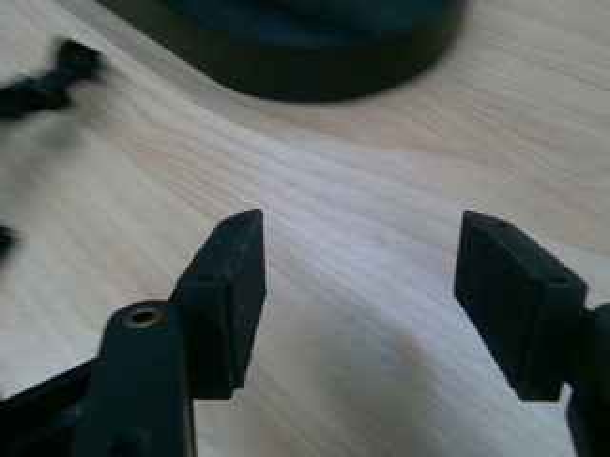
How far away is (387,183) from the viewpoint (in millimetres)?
156

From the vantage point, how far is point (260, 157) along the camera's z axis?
166 mm

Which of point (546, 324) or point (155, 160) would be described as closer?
point (546, 324)

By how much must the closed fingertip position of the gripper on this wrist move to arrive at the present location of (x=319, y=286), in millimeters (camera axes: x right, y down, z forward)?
(-10, 11, 25)

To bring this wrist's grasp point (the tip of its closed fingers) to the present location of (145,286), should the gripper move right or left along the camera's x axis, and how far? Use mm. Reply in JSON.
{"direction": "left", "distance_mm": 68}

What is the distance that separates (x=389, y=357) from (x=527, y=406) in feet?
0.134

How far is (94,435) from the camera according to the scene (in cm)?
4.9

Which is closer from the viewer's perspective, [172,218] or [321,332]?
[321,332]

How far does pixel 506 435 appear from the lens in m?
0.111

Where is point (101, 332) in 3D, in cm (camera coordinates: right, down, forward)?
(-6.4, 3.3, 13.4)

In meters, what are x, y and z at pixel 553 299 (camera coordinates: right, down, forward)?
(0.043, 0.012, 0.069)

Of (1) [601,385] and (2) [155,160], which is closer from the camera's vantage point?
(1) [601,385]

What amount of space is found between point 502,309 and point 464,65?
14.3cm

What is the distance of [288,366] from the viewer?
0.125 metres

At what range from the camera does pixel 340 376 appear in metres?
0.122

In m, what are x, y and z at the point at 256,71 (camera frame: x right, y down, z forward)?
(-0.019, -0.064, 0.168)

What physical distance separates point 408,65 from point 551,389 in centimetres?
13.8

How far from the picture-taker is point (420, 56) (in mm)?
170

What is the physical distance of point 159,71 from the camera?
19.5cm

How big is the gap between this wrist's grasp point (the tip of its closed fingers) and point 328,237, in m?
0.035

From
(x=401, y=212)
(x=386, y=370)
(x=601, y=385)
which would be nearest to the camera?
(x=601, y=385)

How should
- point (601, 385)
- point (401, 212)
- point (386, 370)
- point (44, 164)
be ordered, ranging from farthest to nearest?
point (44, 164) → point (401, 212) → point (386, 370) → point (601, 385)

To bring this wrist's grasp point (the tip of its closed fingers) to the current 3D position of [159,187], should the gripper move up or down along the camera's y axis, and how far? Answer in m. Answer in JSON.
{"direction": "up", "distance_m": 0.024}

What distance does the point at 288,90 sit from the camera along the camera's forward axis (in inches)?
6.80

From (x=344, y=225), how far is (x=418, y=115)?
0.207 feet

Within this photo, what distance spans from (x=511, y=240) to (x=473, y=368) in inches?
2.14

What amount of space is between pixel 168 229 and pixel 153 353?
96mm
